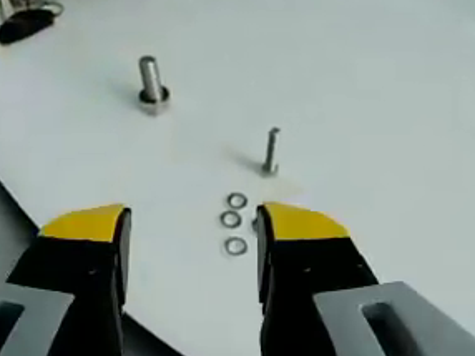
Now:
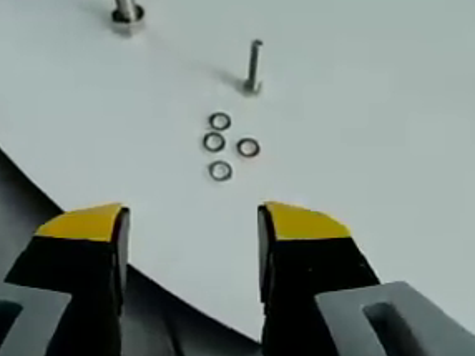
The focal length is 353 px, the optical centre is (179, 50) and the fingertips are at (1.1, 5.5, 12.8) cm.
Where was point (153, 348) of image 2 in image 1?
out of view
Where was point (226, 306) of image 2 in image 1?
out of view
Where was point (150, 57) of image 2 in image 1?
[173, 138]
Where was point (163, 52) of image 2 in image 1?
[186, 133]
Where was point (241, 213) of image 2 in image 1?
[252, 285]
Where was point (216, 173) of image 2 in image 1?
[231, 248]
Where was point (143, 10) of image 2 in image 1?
[168, 91]
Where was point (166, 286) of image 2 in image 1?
[174, 347]
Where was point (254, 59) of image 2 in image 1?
[272, 144]
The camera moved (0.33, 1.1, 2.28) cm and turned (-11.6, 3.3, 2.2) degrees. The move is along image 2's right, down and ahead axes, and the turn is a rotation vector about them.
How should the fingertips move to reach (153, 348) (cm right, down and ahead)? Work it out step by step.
In image 1: out of view, so can't triangulate
Depth by eye ~ 16.6 cm
Right of the camera ~ -1.6 cm
Down from the camera ~ 19.1 cm
Offset = (right, down, depth) - fingertips = (-1.6, 19.1, 16.6) - (1.1, 5.5, 12.8) = (-2.7, 13.6, 3.8) cm
Would the fingertips close on that exact spot? no
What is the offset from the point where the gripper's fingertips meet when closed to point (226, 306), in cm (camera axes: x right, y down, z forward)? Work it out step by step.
In image 1: out of view, so can't triangulate
Depth by eye ~ 18.4 cm
Right of the camera ~ 3.1 cm
Down from the camera ~ 16.7 cm
Offset = (right, down, depth) - fingertips = (3.1, 16.7, 18.4) - (1.1, 5.5, 12.8) = (2.0, 11.2, 5.6) cm
Would the fingertips close on that exact spot? no
